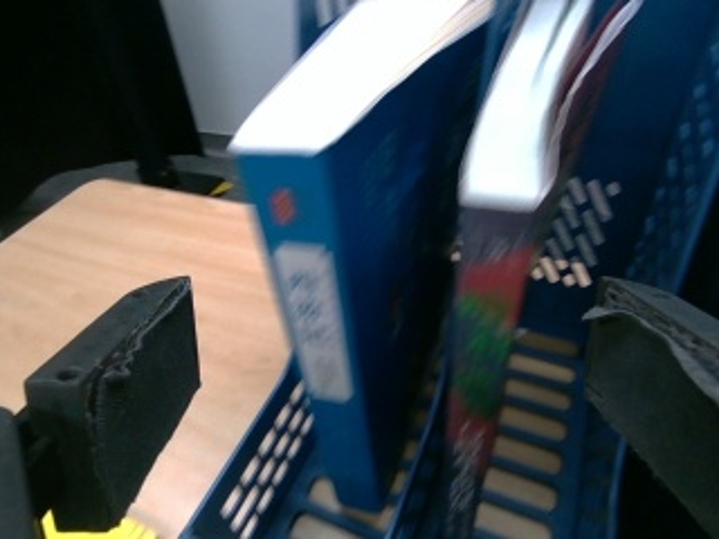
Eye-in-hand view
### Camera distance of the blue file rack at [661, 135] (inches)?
10.2

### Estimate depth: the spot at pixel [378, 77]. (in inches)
6.4

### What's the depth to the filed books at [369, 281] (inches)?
7.2

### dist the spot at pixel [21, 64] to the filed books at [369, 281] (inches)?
63.7

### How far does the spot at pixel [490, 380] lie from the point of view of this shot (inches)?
5.6

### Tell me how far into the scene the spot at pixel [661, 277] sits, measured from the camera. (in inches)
8.1

